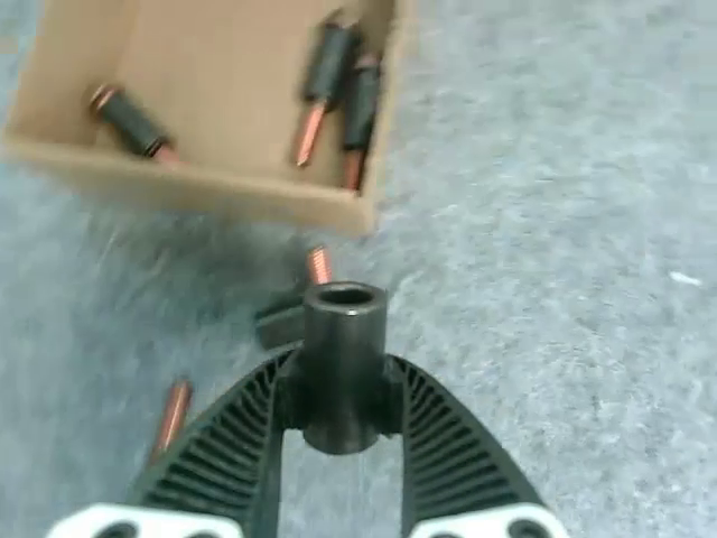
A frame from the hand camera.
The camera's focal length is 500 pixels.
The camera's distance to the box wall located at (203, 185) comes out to 19.5cm.
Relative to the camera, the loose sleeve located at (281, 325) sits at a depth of 21.9cm.
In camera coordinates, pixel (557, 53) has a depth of 23.9cm.
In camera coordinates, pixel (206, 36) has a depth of 26.3cm.
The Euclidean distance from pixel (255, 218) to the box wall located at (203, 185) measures 4.0cm.
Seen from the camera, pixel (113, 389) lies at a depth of 23.3cm.
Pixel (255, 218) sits 23.1cm from the camera.
